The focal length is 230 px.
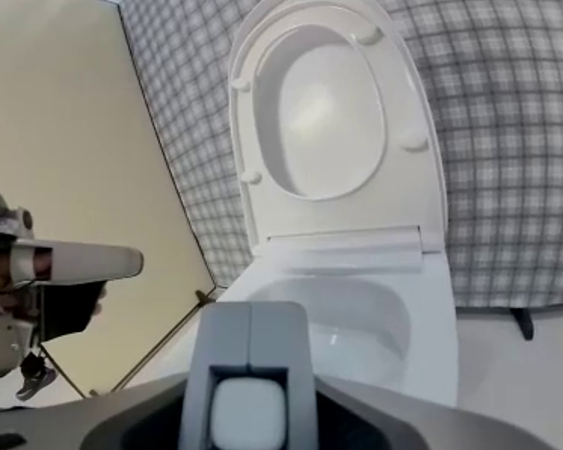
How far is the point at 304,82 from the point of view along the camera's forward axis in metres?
0.434

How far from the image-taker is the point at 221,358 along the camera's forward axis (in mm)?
73

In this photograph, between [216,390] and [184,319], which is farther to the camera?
[184,319]

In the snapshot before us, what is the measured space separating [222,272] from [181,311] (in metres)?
0.300

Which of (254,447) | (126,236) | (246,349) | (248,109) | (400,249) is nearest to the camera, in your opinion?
(254,447)

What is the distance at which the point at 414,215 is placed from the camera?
1.177 ft

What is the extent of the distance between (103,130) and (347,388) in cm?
118.1

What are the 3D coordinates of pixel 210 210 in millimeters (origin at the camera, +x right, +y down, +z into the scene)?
(-329, -72, 1030)

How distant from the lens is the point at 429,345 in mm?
195

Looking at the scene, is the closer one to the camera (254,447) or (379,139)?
(254,447)

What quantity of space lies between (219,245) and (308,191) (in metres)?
0.741

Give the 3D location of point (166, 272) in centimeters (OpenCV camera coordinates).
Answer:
(-55.9, 22.3, 99.9)

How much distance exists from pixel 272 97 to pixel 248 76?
0.067 m

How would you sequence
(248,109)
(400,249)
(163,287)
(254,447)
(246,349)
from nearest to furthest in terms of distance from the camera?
(254,447)
(246,349)
(400,249)
(248,109)
(163,287)

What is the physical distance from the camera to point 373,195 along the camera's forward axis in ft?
1.237

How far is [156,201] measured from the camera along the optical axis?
3.309 feet

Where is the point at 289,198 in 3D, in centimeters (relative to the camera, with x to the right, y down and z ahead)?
(1.5, -5.2, 44.9)

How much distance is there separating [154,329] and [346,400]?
3.582 feet

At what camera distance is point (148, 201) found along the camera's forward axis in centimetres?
97.3

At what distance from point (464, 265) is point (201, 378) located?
2.565ft

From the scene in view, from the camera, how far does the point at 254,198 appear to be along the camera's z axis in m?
0.489

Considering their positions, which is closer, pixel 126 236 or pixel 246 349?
pixel 246 349

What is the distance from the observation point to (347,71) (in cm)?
38.6
